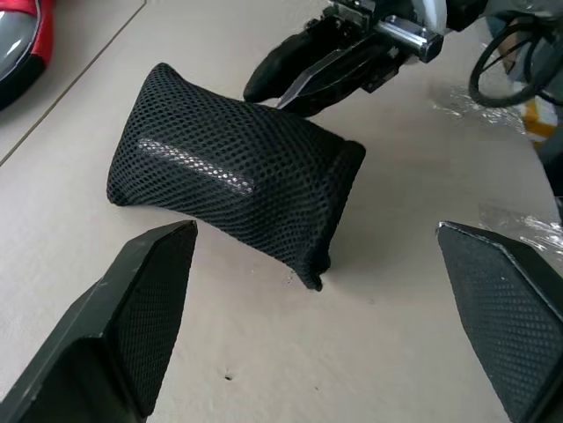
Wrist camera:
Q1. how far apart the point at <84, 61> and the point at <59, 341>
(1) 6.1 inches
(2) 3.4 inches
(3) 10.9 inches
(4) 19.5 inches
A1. 3

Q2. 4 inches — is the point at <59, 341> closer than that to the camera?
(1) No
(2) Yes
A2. 2

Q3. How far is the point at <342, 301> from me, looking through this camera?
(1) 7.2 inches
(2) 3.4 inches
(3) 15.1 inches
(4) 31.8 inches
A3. 1

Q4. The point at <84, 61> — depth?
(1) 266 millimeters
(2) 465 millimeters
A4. 1

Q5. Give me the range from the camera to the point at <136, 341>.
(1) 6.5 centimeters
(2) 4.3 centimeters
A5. 1

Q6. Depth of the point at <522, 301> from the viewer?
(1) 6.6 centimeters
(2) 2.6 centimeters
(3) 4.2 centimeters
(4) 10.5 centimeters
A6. 1

